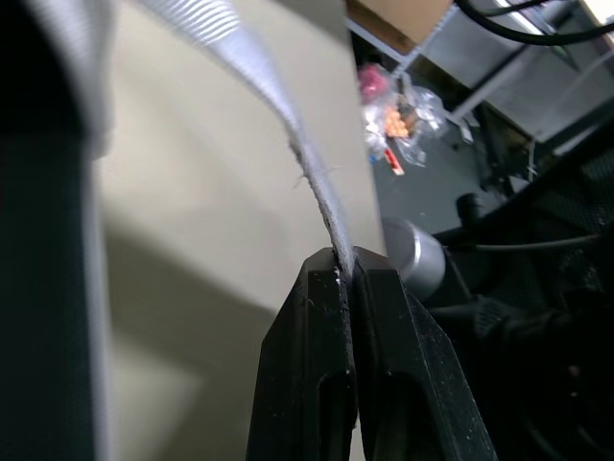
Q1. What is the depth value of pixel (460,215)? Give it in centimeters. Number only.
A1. 57.8

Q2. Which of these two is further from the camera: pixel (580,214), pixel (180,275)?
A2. pixel (580,214)

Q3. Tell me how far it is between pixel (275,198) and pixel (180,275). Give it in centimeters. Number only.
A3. 4.8

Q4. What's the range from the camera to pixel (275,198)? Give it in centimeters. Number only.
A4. 14.0

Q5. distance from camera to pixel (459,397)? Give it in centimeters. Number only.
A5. 6.0

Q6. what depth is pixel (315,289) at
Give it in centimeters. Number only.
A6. 7.2

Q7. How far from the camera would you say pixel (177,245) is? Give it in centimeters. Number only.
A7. 11.0

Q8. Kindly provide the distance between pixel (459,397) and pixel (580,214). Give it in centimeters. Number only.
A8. 43.5

